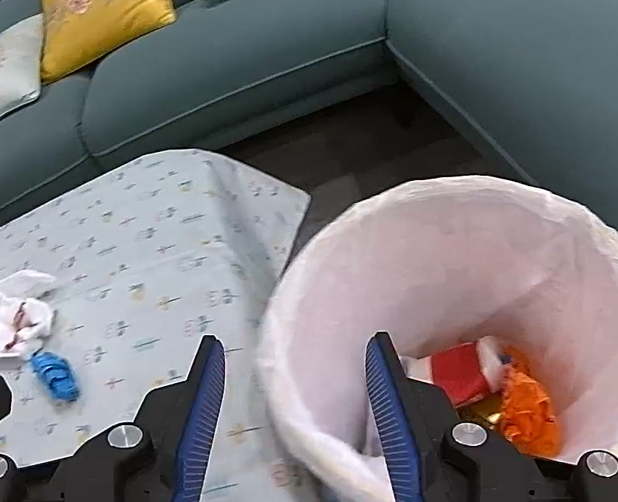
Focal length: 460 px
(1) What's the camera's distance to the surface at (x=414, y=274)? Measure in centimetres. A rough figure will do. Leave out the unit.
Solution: 39
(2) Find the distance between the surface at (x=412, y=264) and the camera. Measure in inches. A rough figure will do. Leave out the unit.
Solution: 15
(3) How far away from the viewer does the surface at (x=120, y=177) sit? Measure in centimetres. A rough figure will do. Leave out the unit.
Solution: 51
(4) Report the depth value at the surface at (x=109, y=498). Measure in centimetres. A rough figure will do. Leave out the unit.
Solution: 6
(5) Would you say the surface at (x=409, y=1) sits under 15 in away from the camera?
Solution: No.
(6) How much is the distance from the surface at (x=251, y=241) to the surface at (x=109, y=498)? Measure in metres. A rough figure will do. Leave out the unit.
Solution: 0.40
